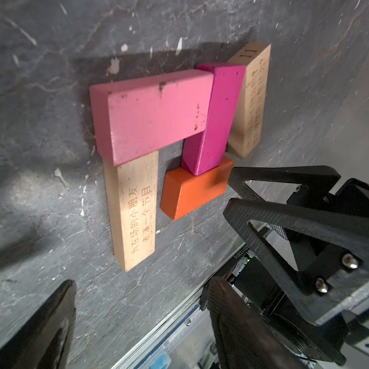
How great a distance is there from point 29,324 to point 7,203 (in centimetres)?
4.1

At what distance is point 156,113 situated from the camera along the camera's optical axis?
87mm

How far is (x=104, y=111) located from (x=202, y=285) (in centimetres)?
31.7

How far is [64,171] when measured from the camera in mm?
81

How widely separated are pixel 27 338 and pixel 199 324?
44.8 centimetres

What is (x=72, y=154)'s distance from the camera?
8.0 cm

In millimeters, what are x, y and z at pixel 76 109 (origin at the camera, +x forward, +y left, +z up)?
(74, 42, 28)

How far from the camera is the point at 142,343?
261 mm

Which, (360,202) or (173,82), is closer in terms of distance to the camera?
(173,82)

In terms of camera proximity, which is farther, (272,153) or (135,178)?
(272,153)

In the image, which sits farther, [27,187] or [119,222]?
[119,222]

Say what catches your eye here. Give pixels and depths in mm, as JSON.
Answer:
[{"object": "magenta block", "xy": [212, 117], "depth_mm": 121}, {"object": "light pink block", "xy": [152, 111], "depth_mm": 85}, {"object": "orange block", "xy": [194, 188], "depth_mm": 141}, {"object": "tan stem", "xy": [133, 211], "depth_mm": 106}]

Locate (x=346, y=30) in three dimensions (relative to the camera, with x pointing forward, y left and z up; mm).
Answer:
(272, -180, 165)

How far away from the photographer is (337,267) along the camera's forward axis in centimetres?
13.5

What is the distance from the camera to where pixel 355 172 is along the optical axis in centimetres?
54.0

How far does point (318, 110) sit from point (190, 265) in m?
0.283

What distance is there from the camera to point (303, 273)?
0.495 ft

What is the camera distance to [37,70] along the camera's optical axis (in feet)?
0.191
